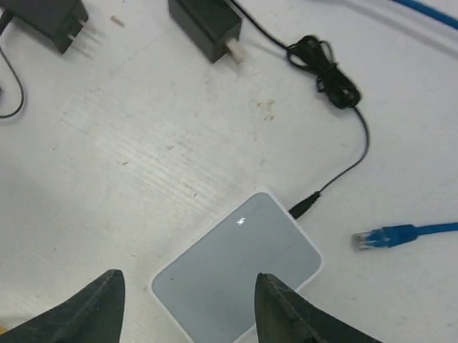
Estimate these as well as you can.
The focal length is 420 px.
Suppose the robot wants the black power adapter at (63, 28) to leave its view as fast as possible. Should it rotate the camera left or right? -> right
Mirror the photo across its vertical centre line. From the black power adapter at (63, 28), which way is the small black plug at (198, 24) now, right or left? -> left
